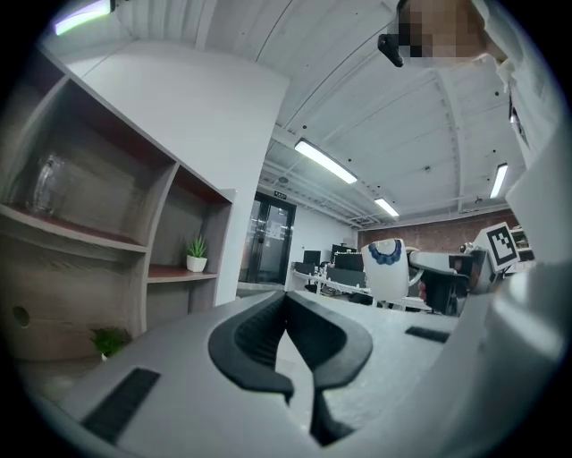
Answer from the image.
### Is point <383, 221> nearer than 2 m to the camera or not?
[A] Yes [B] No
[B] No

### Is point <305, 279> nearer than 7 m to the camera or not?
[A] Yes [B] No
[A] Yes

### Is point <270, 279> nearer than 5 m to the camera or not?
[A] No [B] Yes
[B] Yes

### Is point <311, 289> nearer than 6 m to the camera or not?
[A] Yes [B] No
[A] Yes

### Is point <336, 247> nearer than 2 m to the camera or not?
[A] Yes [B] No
[B] No

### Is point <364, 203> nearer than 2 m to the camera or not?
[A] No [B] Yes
[A] No

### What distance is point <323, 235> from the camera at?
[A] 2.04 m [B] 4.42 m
[B] 4.42 m

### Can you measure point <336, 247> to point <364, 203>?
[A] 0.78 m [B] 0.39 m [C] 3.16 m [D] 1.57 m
[D] 1.57 m

